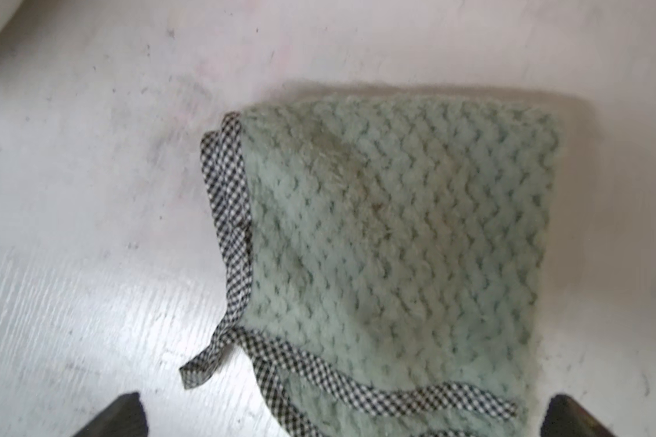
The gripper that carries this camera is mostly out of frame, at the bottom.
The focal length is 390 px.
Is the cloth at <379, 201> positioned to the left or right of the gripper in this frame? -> right
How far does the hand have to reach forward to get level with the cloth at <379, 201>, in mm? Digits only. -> 62
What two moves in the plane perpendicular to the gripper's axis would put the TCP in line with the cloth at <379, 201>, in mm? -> right 14 / up 27
